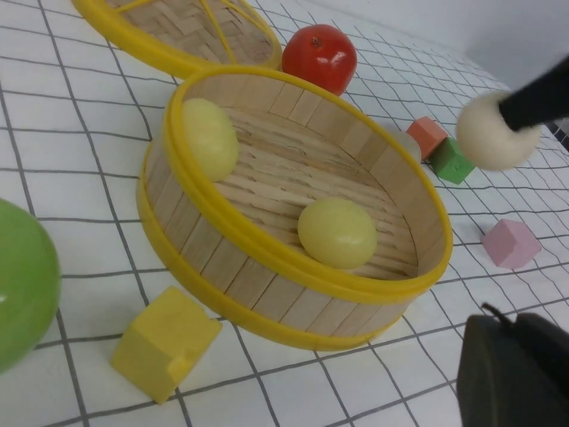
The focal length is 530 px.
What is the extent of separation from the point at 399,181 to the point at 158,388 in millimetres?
273

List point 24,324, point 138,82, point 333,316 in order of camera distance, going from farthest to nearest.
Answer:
point 138,82, point 333,316, point 24,324

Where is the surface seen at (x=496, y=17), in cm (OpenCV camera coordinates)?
(38.3, -35.5, 96.9)

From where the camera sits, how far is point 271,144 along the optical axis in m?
0.424

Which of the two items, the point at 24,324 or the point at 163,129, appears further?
the point at 163,129

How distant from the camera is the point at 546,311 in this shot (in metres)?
0.505

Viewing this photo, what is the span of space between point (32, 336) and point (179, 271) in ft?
0.367

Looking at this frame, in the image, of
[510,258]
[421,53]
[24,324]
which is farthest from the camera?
[421,53]

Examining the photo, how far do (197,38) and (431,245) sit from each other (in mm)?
278

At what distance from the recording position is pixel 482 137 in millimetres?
389

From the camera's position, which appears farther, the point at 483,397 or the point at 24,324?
the point at 24,324

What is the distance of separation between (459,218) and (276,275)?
325 millimetres

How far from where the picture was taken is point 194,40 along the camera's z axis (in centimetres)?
48.7

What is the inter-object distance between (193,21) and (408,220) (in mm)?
267

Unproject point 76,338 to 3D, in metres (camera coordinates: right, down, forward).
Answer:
(-0.102, 0.061, 0.265)

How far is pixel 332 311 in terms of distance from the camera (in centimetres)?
30.9

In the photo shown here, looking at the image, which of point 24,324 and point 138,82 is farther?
point 138,82

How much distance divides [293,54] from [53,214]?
296mm

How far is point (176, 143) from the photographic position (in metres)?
0.307

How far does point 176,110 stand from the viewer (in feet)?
1.072

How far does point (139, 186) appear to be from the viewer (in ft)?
1.154

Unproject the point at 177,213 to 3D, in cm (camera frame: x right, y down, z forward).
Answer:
(-6.1, 0.0, 30.9)

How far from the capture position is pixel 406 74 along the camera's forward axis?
773 millimetres
